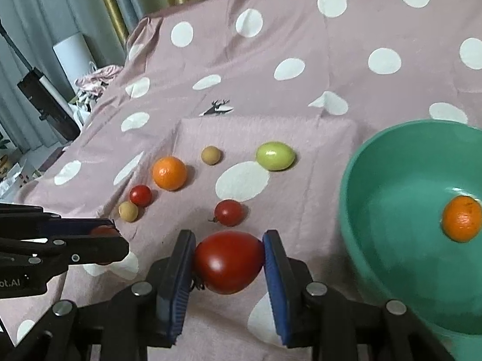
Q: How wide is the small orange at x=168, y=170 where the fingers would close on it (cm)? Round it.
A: ~5 cm.
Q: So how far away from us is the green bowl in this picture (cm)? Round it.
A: ~23 cm.
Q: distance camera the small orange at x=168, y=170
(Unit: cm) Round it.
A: ~34 cm.
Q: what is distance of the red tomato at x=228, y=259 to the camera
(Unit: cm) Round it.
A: ~10 cm.
